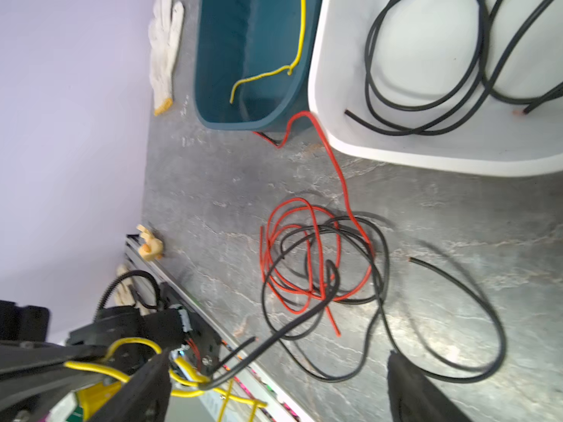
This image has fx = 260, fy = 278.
EE-frame vertical error the teal bin @ (249, 31) ... 0.139 m up.
the teal bin @ (249, 31) lateral side vs the fingertips ... Left.
the white plastic tub @ (550, 137) offset from gripper (L/R) ... 0.151 m right.
the white plastic tub @ (550, 137) approach-axis distance ahead of gripper ... 0.081 m.
remaining stroke from the fingertips to the teal bin @ (249, 31) ... 0.312 m.
up/down move to align with the white plastic tub @ (550, 137) (tool frame) ... 0.062 m up.
